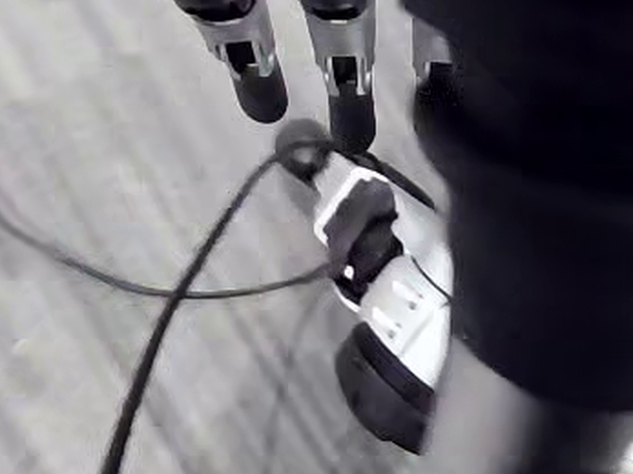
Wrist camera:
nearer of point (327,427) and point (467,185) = Point (467,185).
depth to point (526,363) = 91mm.
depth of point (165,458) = 540mm.
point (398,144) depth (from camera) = 615mm.
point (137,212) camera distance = 556mm.
